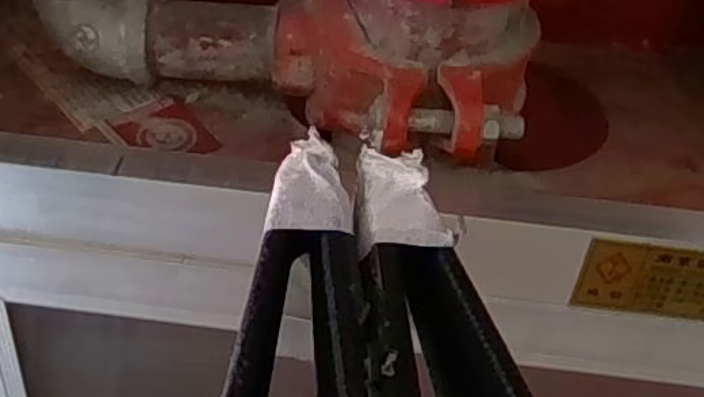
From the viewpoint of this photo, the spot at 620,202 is 13.4in away.
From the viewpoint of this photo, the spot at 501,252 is 13.3in away.
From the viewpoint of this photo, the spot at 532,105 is 16.3in away.
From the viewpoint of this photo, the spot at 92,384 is 16.1in away.
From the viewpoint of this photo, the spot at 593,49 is 18.3in away.
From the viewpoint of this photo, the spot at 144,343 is 15.3in away.
